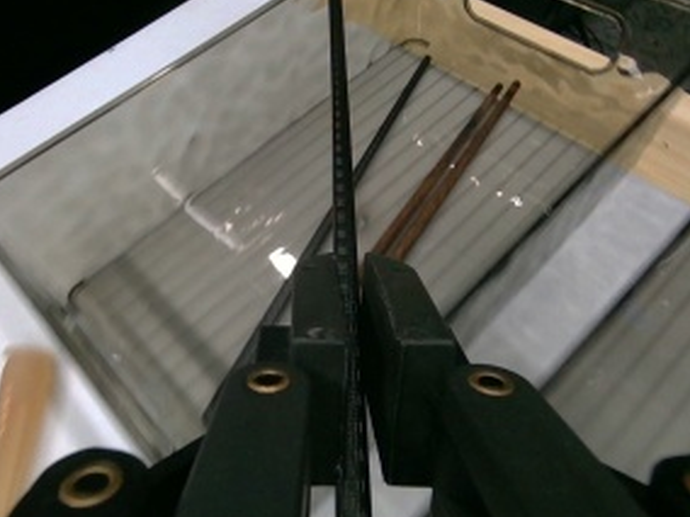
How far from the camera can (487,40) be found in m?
0.30

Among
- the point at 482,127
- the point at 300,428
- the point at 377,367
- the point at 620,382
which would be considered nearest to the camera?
the point at 300,428

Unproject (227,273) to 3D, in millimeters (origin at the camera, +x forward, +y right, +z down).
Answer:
(246, -56, 7)

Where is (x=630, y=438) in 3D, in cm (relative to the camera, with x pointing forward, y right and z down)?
(20.7, 10.6, 6.7)

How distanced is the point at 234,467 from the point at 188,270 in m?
0.20

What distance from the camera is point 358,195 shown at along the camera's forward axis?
0.27 metres

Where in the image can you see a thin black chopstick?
(341, 149)

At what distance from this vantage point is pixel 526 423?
6.4cm

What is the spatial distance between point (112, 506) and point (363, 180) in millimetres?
233

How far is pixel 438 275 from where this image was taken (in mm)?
245

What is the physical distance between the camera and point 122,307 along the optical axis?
0.785ft

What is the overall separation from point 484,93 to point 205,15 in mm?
194

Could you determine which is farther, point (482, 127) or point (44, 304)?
point (482, 127)

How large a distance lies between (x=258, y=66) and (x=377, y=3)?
0.09m

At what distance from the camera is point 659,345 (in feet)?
0.74

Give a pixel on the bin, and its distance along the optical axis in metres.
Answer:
(146, 246), 0.255 metres

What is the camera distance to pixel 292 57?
0.874ft

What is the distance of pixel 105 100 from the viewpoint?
31.2 cm

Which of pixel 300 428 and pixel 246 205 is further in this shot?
pixel 246 205
